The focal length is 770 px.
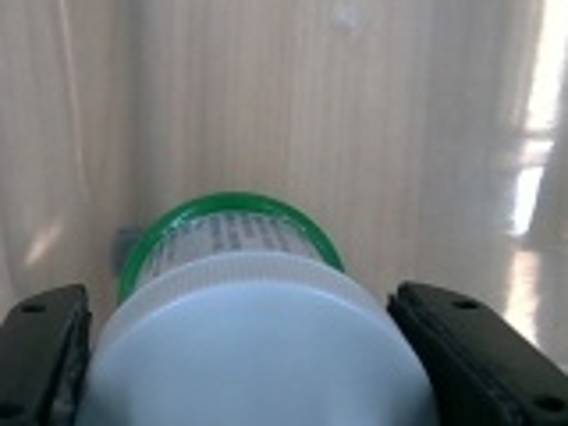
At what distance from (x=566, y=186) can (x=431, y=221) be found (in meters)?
0.026

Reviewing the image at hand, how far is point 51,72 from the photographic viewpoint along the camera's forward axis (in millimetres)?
143

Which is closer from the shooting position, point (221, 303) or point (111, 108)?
point (221, 303)

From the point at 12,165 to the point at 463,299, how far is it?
91mm

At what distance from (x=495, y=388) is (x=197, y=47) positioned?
0.090 meters

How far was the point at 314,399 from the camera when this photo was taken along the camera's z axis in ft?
0.267

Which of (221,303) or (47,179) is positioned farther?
(47,179)

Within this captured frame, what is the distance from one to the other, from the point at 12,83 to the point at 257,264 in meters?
0.082

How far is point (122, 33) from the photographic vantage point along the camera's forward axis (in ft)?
0.469

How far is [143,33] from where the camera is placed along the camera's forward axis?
143 mm

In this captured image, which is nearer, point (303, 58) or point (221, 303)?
point (221, 303)

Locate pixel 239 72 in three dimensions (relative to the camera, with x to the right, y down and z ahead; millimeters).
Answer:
(-9, -26, 147)

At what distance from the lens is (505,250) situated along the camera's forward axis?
0.531 ft

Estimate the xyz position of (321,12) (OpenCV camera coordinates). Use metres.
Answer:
(0.006, -0.036, 0.146)

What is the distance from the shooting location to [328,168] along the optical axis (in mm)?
154

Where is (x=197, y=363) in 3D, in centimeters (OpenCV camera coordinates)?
(-0.9, 1.6, 7.9)

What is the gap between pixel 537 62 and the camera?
15.3cm

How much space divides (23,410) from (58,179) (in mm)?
84

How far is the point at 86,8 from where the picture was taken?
14.1 cm

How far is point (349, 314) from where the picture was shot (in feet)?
0.267

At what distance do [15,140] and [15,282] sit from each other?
0.029m
